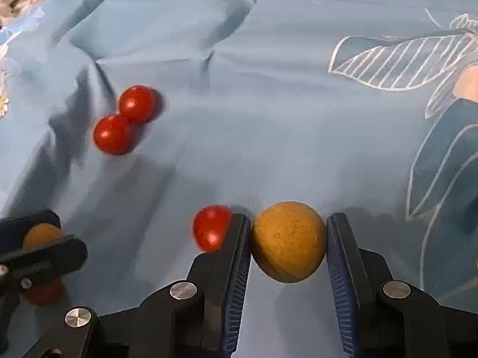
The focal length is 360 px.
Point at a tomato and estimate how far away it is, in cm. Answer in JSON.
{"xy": [138, 102], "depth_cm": 23.6}
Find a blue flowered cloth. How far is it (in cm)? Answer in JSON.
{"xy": [340, 45], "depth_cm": 21.3}
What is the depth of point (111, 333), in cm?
6.4
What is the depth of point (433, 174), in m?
0.172
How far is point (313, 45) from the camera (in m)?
0.220
